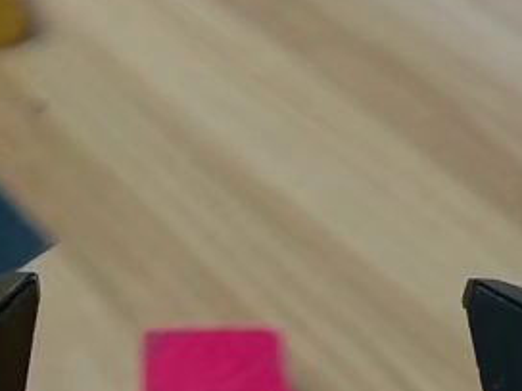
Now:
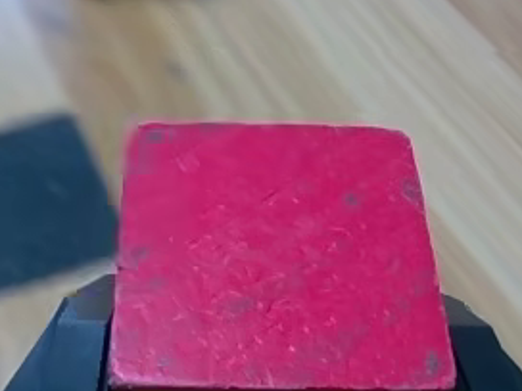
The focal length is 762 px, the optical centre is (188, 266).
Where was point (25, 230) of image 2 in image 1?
out of view
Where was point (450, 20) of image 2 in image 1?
[223, 17]
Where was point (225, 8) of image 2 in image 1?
[59, 49]
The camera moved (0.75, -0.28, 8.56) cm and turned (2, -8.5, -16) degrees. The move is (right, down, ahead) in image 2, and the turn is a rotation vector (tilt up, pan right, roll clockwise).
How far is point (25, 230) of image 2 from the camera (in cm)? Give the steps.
Match in image 1: out of view, so can't triangulate
Depth ≈ 19.1 cm
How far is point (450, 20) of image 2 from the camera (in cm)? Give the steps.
Match in image 1: (223, 17)
Lens distortion: small
With the camera's turn undone = (223, 17) rotated by (-2, 8.5, 16) degrees = (401, 75)
Parallax in y = 75 − 20 = 55 px
Pixels from centre = 75 − 266 = -191 px
Depth = (focal length × move down − pixels from centre × move ahead) / parallax = (762 × (-0.28) − (-191) × 8.56) / 55 = (-213.36 − (-1634.96)) / 55 = 1421.6 / 55 = 25.8 cm
